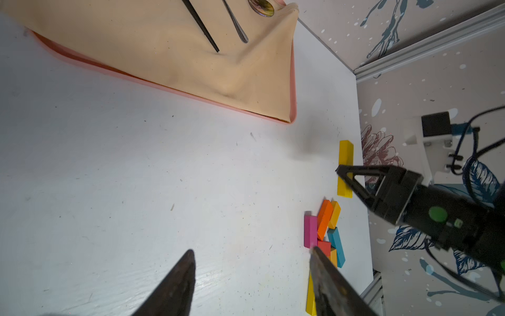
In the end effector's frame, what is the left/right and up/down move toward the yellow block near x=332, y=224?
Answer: 197 millimeters right, 248 millimeters down
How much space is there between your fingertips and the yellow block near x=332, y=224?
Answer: 403 millimeters
